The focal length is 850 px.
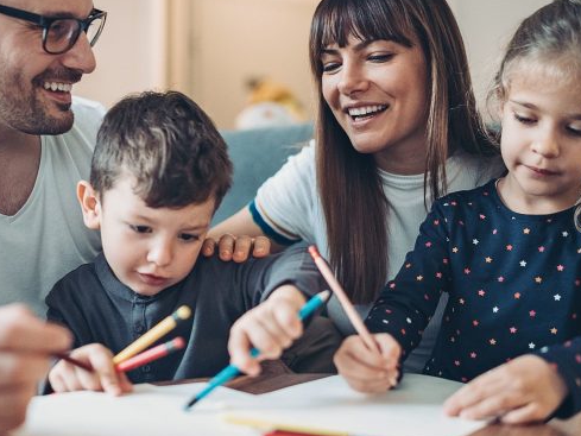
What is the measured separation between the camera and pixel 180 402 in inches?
36.8

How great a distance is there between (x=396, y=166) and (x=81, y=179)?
599 millimetres

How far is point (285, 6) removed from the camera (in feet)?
18.8

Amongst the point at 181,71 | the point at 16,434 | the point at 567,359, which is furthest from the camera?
the point at 181,71

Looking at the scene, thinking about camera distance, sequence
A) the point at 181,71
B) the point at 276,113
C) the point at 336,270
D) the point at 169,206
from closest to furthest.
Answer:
the point at 169,206
the point at 336,270
the point at 276,113
the point at 181,71

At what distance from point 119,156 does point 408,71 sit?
581 millimetres

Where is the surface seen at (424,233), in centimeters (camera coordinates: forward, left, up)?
(139, -22, -3)

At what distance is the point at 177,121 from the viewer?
4.10ft

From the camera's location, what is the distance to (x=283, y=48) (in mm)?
5703

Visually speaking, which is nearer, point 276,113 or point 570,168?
point 570,168

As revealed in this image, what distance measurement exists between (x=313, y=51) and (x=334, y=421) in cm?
90

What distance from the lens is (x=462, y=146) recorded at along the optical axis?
5.33 feet

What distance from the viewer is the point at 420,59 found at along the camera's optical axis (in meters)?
1.57

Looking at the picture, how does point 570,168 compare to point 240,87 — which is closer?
point 570,168

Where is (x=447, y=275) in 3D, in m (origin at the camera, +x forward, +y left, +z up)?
(1.36, -0.25, -0.09)

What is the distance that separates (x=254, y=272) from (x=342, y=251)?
0.30 m

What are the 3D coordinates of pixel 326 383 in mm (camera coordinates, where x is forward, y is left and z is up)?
(1057, -44, -205)

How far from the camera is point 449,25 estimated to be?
1584mm

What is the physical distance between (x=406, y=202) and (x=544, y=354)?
642mm

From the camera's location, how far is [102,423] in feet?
2.74

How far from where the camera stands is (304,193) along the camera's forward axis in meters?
1.72

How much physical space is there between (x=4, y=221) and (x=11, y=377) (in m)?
0.78
